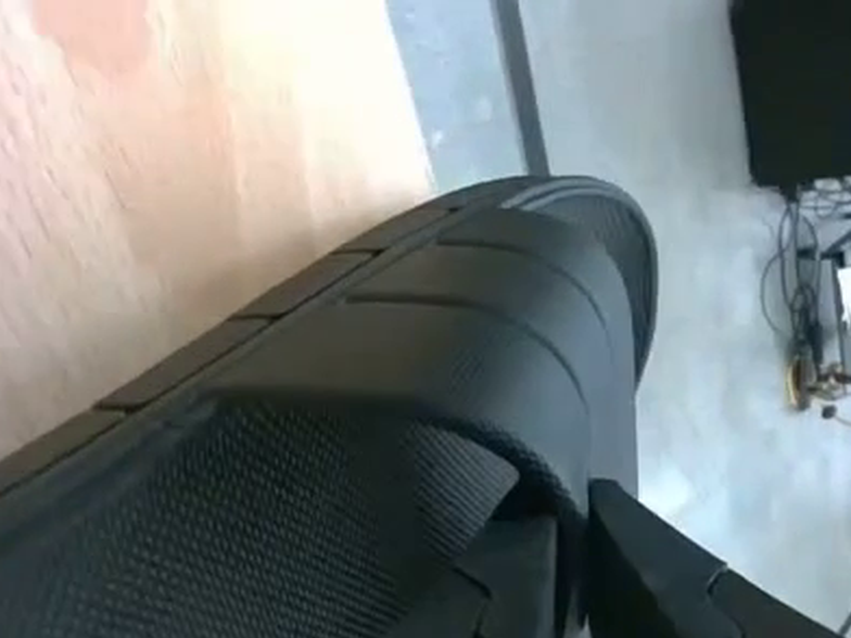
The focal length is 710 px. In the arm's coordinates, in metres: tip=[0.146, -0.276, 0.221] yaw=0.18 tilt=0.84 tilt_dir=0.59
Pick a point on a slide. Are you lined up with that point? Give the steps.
Slide: pixel (524, 495)
Spot straight below the gripper: (438, 476)
Gap right in the picture ≈ -0.015 m (measured in the arm's xy plane; from this camera angle, the point appears right of the landing spot)
Gap up in the picture ≈ 0.005 m (measured in the arm's xy plane; from this camera angle, the point appears below the landing spot)
Picture right, in the arm's axes = (cos(yaw), sin(yaw)) = (cos(0.18), sin(0.18)) = (0.984, 0.179)
Picture up, in the arm's axes = (-sin(yaw), cos(yaw)) = (-0.179, 0.984)
Move = gap right × picture right + gap up × picture up = -0.015 × (0.984, 0.179) + 0.005 × (-0.179, 0.984) = (-0.016, 0.002) m
New position = tip + move = (0.146, -0.276) + (-0.016, 0.002) = (0.130, -0.274) m
Length of the move = √((-0.016)² + 0.002²) = 0.016 m
Lined up (within 0.02 m)? 0.016 < 0.02, so yes
